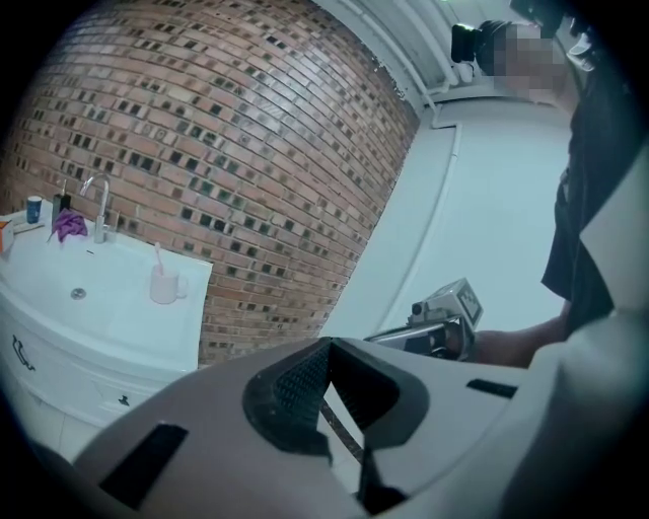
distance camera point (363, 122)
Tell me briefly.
Relative to the camera, point (363, 122) sits at a depth of 28.0 in.
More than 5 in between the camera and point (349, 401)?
No.
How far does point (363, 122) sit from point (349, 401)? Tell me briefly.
The actual distance between point (349, 401) and point (363, 122) is close to 44.8 in.
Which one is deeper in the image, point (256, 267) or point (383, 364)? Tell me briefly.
Of the two, point (383, 364) and point (256, 267), the farther is point (256, 267).
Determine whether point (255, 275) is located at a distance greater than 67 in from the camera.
No.
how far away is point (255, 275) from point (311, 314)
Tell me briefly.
The distance separating point (311, 314) and point (255, 275) is roughly 19.9 in.
